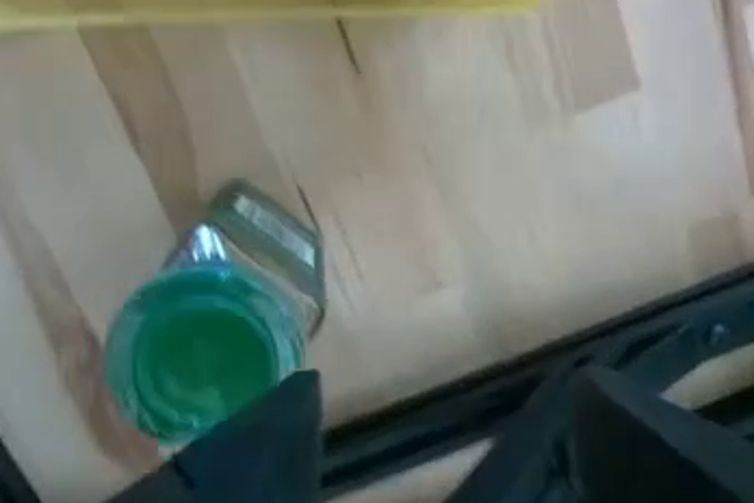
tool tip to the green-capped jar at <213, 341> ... 3.0 inches
